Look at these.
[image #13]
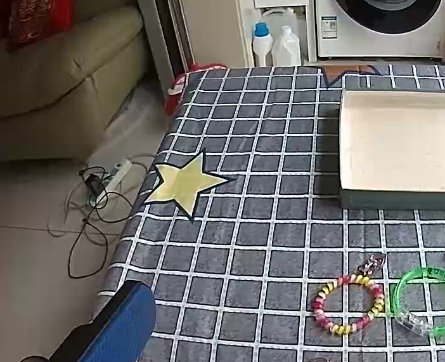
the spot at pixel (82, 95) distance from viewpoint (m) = 1.2
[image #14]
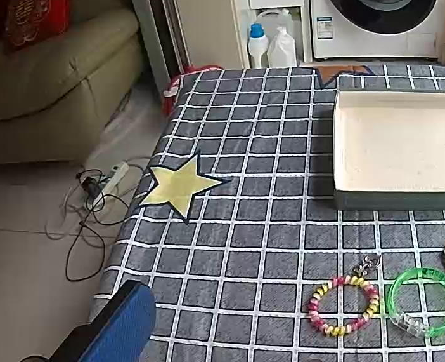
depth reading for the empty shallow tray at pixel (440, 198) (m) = 0.4
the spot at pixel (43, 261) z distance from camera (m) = 1.2
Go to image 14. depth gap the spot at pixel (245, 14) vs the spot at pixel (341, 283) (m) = 1.1
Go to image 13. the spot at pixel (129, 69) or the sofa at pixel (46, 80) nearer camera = sofa at pixel (46, 80)
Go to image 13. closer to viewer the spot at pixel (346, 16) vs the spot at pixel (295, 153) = spot at pixel (295, 153)
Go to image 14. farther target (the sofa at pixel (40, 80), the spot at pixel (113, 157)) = spot at pixel (113, 157)
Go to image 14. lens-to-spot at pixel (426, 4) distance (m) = 1.2
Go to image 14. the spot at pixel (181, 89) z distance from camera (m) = 0.7
